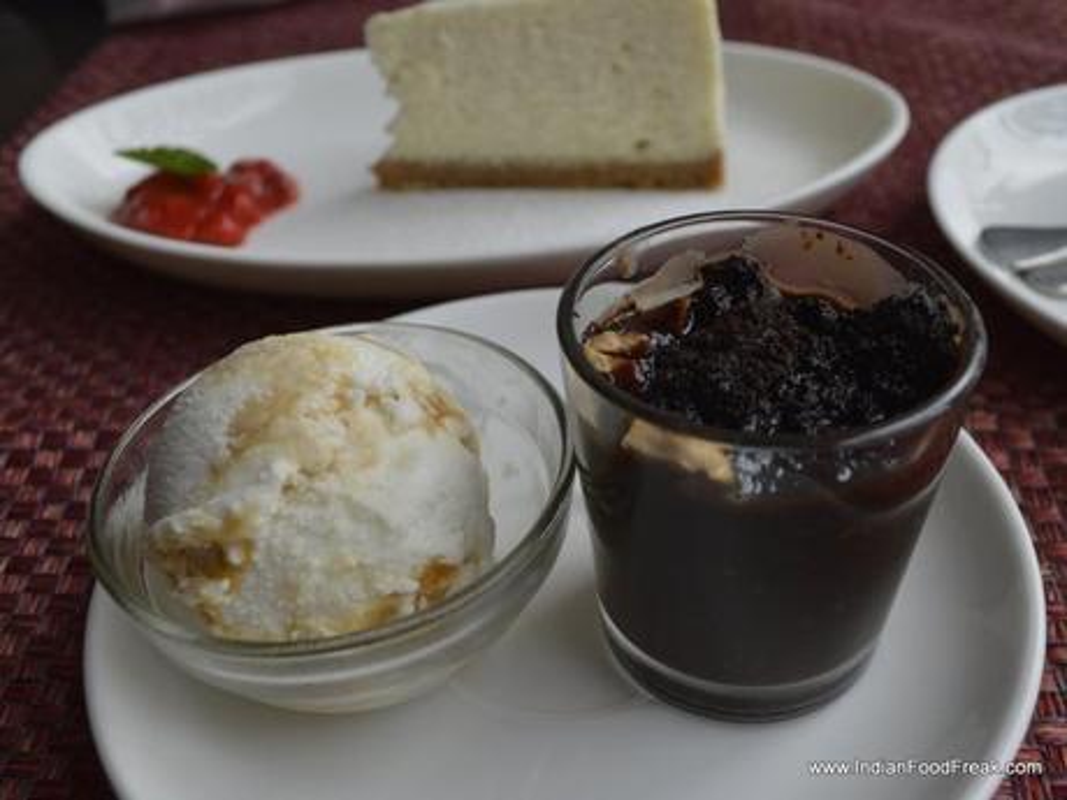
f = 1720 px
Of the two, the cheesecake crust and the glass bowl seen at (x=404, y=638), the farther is the cheesecake crust.
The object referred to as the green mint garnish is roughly 0.03 metres long.
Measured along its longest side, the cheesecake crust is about 0.11 metres.
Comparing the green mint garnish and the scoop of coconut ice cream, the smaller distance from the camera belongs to the scoop of coconut ice cream.
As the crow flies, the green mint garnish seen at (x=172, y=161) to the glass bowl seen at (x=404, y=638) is 0.23 metres.
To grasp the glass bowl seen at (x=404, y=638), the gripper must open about 0.09 metres.
